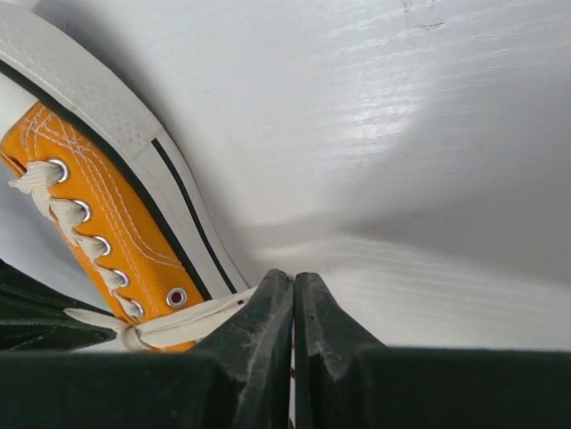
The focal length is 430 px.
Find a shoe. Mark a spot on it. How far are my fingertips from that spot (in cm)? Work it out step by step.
Where the fingertips would meet: at (294, 278), depth ≈ 14.9 cm
Shoe: at (81, 141), depth ≈ 16.1 cm
Forward = object depth - fingertip depth = 16.1 - 14.9 = 1.2 cm
Right of the fingertips ≈ -8.1 cm
Down from the fingertips ≈ -5.0 cm
Distance = √(forward² + right² + down²) = √(1.2² + (-8.1)² + (-5.0)²) = 9.6 cm
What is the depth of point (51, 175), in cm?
16.4
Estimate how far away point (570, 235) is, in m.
0.124
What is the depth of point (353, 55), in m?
0.127
